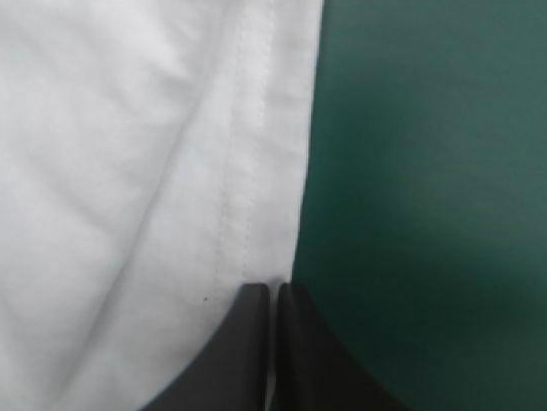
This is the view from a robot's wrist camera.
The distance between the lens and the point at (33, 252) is 0.128 m.
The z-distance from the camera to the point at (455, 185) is 0.114 m.
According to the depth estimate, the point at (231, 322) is 0.098 m from the camera.
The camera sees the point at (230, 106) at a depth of 0.120 m.
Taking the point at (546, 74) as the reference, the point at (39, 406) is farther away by 0.029 m.
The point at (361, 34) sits 0.111 m from the camera.
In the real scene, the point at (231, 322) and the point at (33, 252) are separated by 0.062 m, point to point.
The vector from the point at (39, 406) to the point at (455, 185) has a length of 0.122 m.
